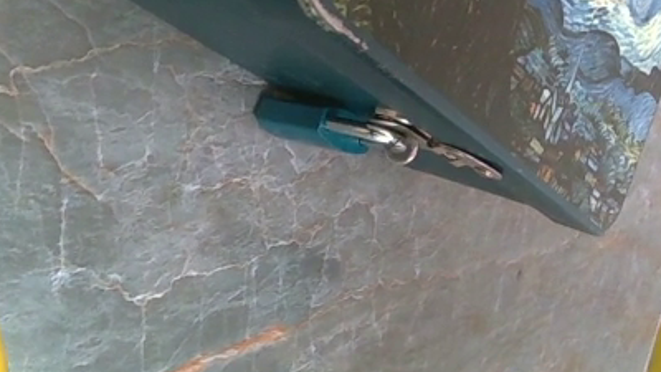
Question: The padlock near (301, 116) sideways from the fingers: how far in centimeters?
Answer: left 0.7cm

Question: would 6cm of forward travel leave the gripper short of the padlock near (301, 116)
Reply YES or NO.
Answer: YES

